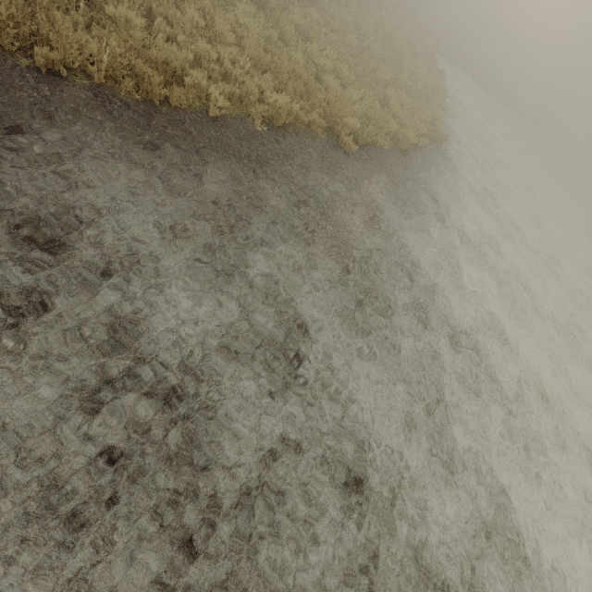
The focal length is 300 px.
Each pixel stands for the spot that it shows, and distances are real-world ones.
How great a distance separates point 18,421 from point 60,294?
1367 millimetres

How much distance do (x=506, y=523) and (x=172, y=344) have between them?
21.6ft

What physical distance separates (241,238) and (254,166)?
6.71 feet

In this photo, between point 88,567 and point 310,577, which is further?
point 310,577

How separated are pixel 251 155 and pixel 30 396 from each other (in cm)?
558

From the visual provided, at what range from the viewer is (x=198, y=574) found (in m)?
2.94

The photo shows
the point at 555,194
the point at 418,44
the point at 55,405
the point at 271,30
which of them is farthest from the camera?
the point at 555,194

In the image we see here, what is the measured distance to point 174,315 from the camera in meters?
4.00

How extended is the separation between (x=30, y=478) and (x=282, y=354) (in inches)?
118

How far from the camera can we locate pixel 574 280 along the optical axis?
646 inches

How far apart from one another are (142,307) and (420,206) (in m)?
9.18

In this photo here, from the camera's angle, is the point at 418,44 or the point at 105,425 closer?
the point at 105,425

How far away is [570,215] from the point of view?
26562 mm

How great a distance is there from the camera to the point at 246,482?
139 inches

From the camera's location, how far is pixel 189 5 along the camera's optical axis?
23.6 ft

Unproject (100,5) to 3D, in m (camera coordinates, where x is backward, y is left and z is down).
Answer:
(-5.55, 3.67, -5.45)

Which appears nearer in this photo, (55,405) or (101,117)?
(55,405)

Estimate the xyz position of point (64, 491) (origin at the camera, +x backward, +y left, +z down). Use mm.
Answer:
(-2738, 2144, 1810)

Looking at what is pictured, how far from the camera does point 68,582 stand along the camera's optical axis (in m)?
2.51

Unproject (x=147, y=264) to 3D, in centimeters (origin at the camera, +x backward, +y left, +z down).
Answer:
(-413, 207, -45)

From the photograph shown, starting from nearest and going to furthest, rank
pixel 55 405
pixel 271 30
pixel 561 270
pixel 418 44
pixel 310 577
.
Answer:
pixel 55 405 → pixel 310 577 → pixel 271 30 → pixel 561 270 → pixel 418 44

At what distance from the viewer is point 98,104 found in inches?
194

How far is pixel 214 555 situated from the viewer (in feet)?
10.1
